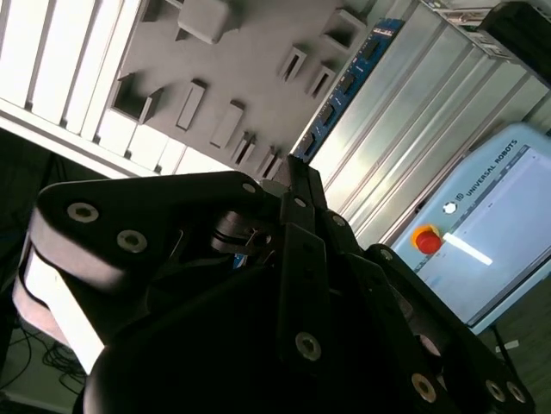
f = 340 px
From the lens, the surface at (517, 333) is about 1.821 metres away.
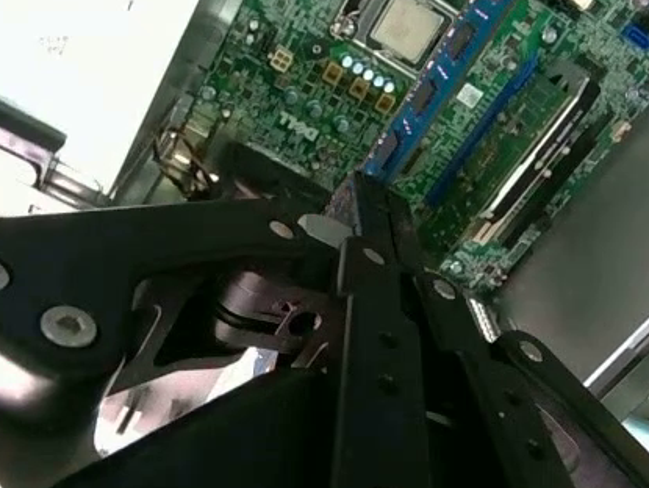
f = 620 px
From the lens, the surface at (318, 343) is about 0.102 metres away.
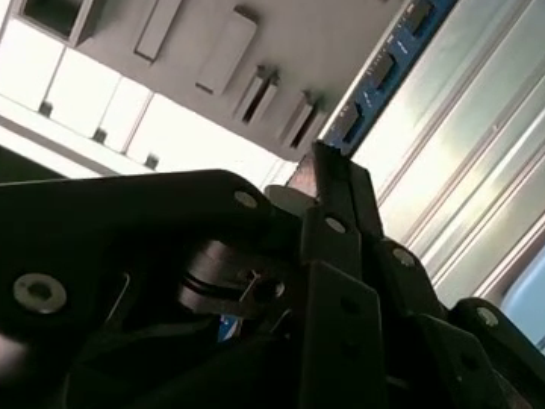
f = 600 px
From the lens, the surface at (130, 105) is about 0.418 metres away.
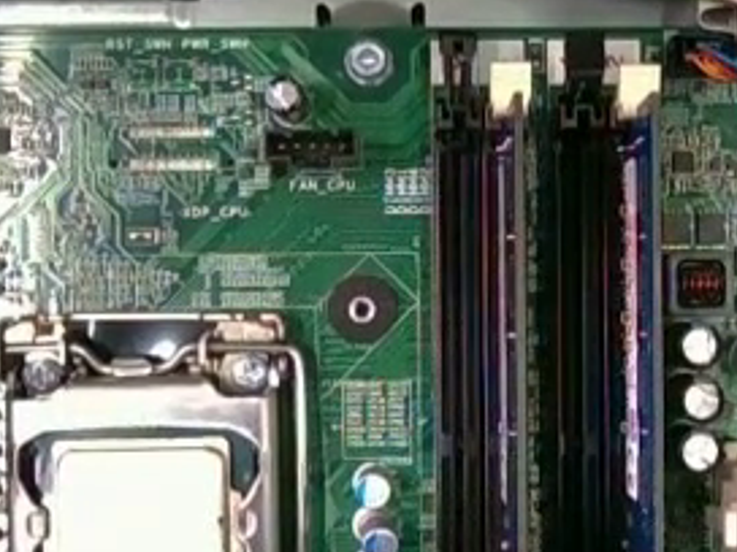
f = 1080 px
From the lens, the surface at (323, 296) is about 0.191 metres away.
